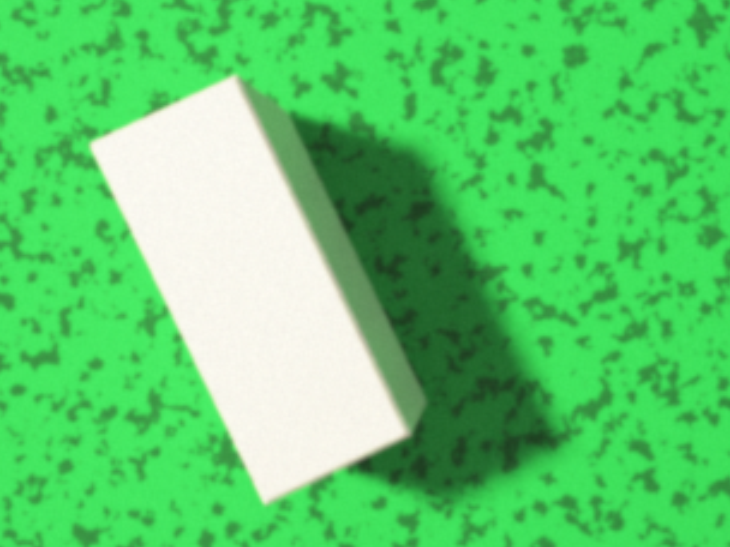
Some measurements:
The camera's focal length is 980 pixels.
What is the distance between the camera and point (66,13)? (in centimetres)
23.7 cm

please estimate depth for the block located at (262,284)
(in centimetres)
18.6 cm

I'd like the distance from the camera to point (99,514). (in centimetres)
23.7 cm

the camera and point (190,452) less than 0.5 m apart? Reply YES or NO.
YES

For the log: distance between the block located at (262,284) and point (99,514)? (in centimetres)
8.4 cm

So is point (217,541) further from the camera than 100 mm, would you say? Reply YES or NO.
YES

